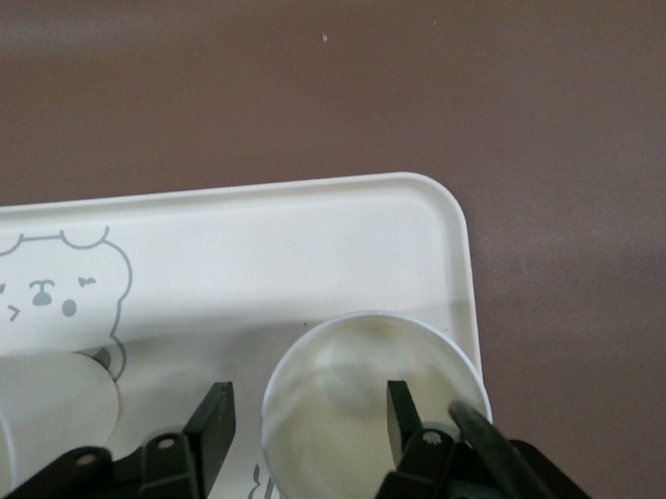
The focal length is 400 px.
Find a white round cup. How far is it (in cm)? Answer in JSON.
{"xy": [325, 431], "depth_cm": 19.1}
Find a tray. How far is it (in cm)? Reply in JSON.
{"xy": [195, 286], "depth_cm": 22.2}
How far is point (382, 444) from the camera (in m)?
0.19
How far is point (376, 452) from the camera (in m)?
0.19
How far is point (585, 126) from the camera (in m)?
0.23
